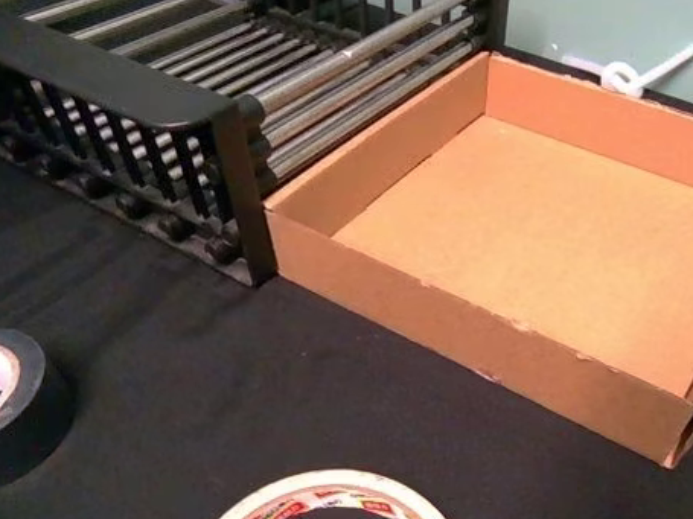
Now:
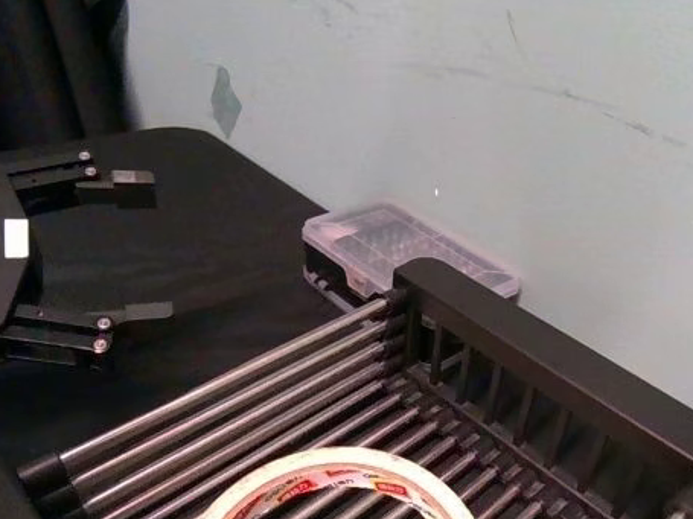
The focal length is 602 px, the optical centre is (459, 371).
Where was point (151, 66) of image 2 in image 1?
out of view
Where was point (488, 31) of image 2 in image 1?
out of view
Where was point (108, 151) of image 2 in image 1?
out of view
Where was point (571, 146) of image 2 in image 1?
out of view
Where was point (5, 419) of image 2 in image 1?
out of view
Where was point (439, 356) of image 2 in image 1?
out of view
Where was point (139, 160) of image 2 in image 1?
out of view
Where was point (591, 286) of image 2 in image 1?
out of view
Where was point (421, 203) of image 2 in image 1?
out of view
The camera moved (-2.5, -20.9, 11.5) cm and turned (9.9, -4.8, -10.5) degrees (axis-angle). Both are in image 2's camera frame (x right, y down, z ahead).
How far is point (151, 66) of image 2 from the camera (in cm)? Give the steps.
Match in image 1: out of view, so can't triangulate
Estimated depth: about 75.3 cm
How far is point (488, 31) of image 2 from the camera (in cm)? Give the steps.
Match in image 1: out of view, so can't triangulate
Estimated depth: about 36.7 cm
